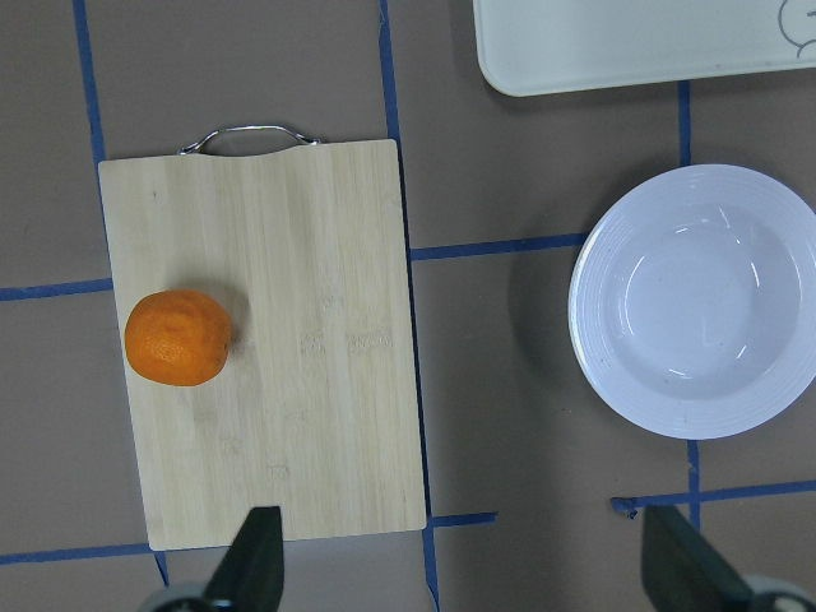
Can you estimate how wide the orange at pixel x=180, y=338 actually is? Tell me briefly. Answer: The width of the orange at pixel x=180, y=338 is 7.9 centimeters.
How far away does the orange at pixel x=180, y=338 sit from the point where this was shot? Tell me briefly. Answer: The depth of the orange at pixel x=180, y=338 is 42.3 centimeters.
